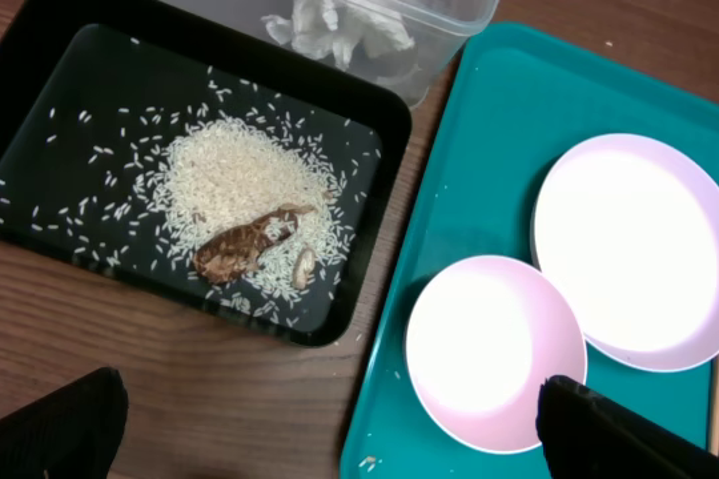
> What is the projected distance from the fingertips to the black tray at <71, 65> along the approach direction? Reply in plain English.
26.5 centimetres ahead.
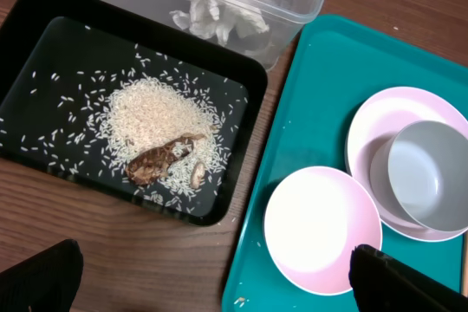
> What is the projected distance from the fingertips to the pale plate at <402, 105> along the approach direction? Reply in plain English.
27.4 centimetres ahead.
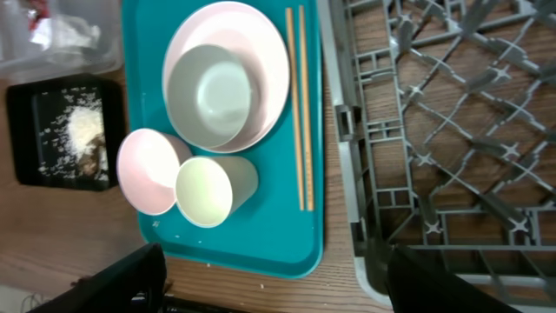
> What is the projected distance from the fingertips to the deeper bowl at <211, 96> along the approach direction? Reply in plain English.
30.2 centimetres ahead.
